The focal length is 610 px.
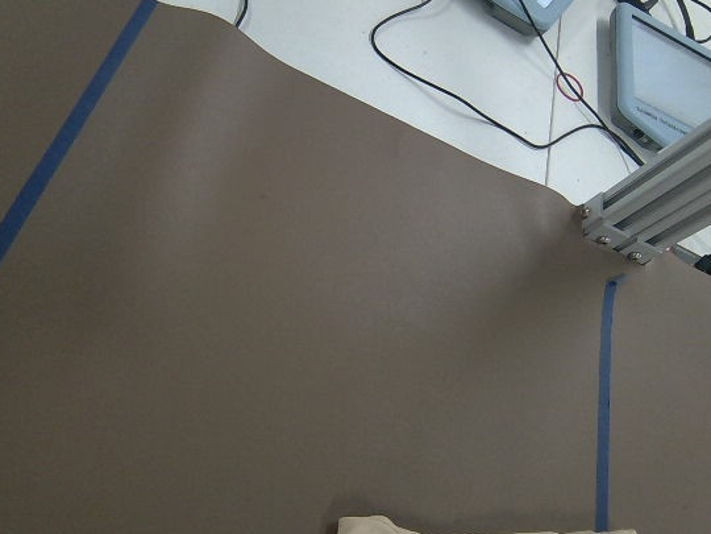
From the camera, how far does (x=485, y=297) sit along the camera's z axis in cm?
43.7

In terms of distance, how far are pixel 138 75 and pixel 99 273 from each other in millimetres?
143

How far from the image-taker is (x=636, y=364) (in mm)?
467

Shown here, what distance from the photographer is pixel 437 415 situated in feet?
1.249

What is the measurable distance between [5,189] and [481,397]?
309mm

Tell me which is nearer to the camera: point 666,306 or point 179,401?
point 179,401

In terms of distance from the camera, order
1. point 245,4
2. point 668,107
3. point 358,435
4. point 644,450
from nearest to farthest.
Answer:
point 358,435 → point 644,450 → point 245,4 → point 668,107

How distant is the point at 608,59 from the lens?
0.834m

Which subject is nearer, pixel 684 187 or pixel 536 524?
pixel 536 524

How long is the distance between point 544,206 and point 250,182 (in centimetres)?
24.1

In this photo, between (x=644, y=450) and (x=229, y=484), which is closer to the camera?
(x=229, y=484)

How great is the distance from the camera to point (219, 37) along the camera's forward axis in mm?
441

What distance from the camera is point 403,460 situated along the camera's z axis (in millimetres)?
359

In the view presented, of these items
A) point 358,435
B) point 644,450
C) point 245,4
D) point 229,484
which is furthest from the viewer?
point 245,4

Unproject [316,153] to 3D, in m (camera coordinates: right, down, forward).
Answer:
(-0.027, -0.079, 0.432)

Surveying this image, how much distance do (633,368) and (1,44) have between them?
484mm

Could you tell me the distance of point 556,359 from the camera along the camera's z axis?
1.439 ft

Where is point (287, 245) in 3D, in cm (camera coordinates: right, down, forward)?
(-4.3, -1.3, 39.1)

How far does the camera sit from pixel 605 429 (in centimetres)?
42.8

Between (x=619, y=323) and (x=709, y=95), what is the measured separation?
0.527m

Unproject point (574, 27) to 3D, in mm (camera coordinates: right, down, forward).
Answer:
(294, -322, 837)

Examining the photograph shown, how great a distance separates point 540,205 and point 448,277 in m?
0.121

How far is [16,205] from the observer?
0.334 meters
